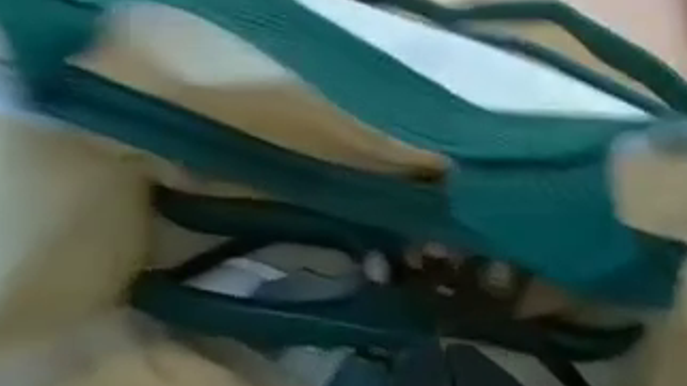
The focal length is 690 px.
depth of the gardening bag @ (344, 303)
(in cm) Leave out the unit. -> 22.8
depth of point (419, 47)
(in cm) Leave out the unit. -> 12.2
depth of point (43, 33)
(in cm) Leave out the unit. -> 12.9
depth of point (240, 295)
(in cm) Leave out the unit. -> 24.1
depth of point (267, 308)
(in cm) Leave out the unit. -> 23.3
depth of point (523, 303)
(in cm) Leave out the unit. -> 21.1
